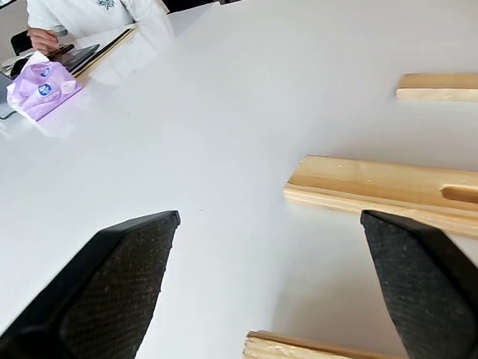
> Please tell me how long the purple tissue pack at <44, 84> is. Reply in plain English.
Probably 12.0cm.
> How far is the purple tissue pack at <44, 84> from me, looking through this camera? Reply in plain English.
I'd estimate 47.5cm.
